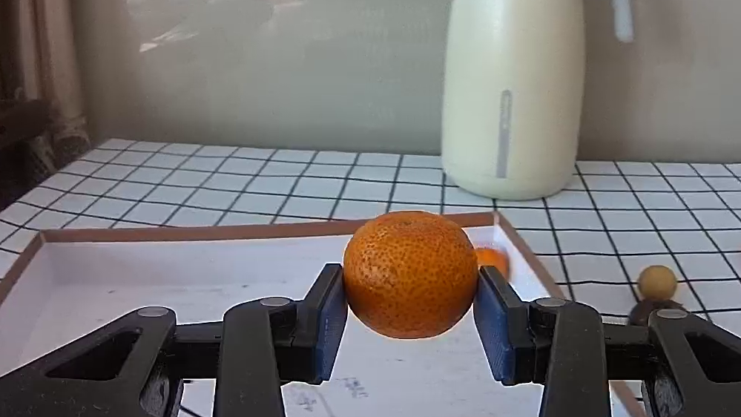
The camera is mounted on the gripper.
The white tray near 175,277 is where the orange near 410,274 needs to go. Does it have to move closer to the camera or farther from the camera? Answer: farther
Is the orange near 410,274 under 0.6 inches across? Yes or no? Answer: no
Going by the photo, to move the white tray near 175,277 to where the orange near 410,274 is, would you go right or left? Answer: right
